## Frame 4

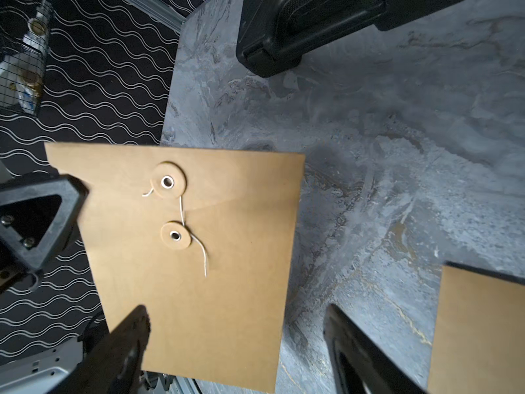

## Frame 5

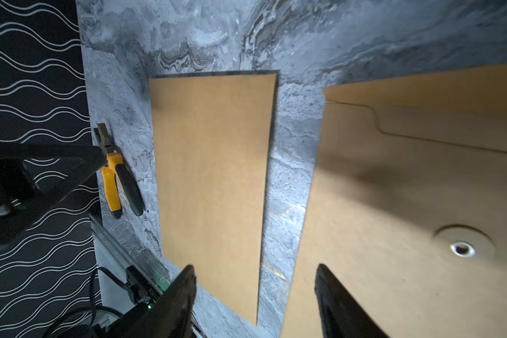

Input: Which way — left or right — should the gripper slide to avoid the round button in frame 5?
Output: left
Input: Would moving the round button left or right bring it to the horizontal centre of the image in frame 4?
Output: right
